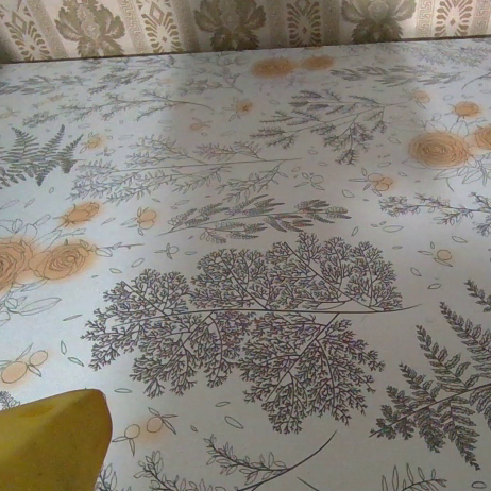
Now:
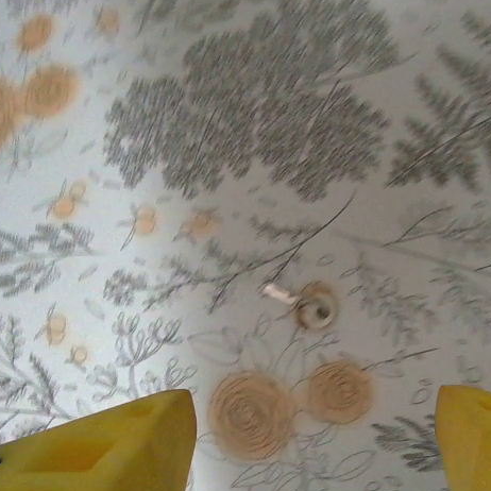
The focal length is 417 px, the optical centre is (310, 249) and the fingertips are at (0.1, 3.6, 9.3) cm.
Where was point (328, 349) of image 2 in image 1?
out of view
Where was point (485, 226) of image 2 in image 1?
out of view
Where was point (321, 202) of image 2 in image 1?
[293, 437]
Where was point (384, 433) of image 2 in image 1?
out of view
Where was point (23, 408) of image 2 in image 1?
out of view
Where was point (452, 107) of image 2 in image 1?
[451, 364]
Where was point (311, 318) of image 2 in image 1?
out of view
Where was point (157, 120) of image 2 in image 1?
[152, 309]
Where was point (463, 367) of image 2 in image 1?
out of view
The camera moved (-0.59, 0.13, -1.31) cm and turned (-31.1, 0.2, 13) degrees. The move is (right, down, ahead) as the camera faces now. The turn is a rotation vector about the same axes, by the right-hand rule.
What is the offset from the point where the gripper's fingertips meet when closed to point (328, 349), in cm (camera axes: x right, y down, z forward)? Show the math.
Match in image 1: out of view, so can't triangulate
Depth by eye ~ 18.2 cm
Right of the camera = (x - centre x) * depth / focal length = (328 - 310) * 18.2 / 417 = 0.8 cm
Down from the camera = (y - centre y) * depth / focal length = (349 - 249) * 18.2 / 417 = 4.4 cm
From the fingertips = (right, down, depth) - fingertips = (0.8, 4.4, 18.2) - (0.1, 3.6, 9.3) = (0.7, 0.8, 8.9) cm
If I closed now, would that point be between the fingertips? no
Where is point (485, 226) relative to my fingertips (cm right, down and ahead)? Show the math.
Match in image 1: out of view, so can't triangulate
Depth by eye ~ 17.9 cm
Right of the camera = (x - centre x) * depth / focal length = (485 - 310) * 17.9 / 417 = 7.5 cm
Down from the camera = (y - centre y) * depth / focal length = (226 - 249) * 17.9 / 417 = -1.0 cm
From the fingertips = (right, down, depth) - fingertips = (7.5, -1.0, 17.9) - (0.1, 3.6, 9.3) = (7.4, -4.6, 8.6) cm
If I closed now, would that point be between the fingertips? no
